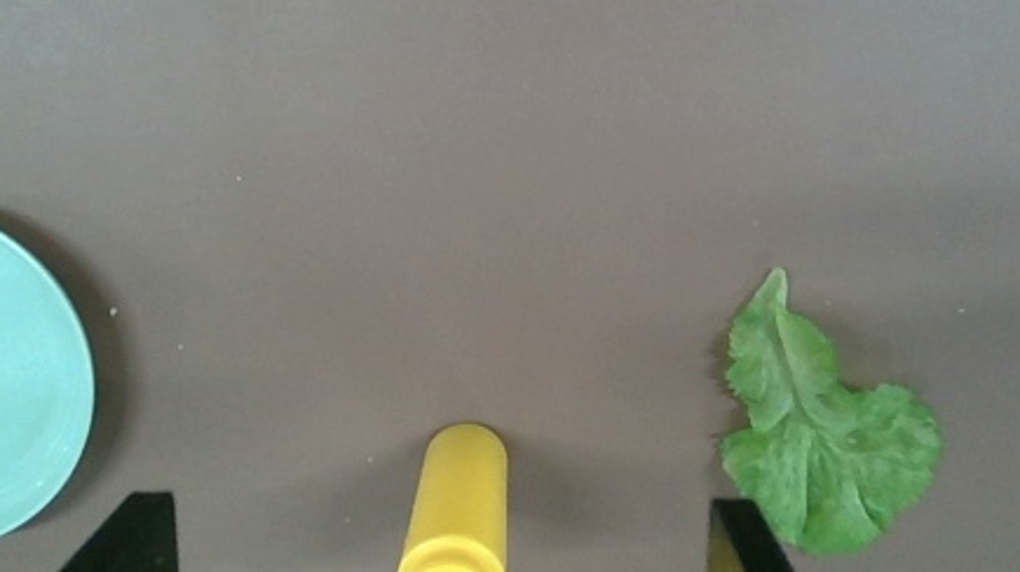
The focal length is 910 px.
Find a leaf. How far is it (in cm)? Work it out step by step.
Position in the image: (828, 455)
Edges: (730, 357), (896, 512)
Size in pixels = sqrt((896 - 730)^2 + (512 - 357)^2) = 227 px
Actual size ≈ 13.4 cm
Depth = focal length * actual size / size in pixels = 910 * 13.4 / 227 = 53.7 cm
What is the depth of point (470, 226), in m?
0.503
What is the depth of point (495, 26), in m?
0.487
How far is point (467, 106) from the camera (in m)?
0.493
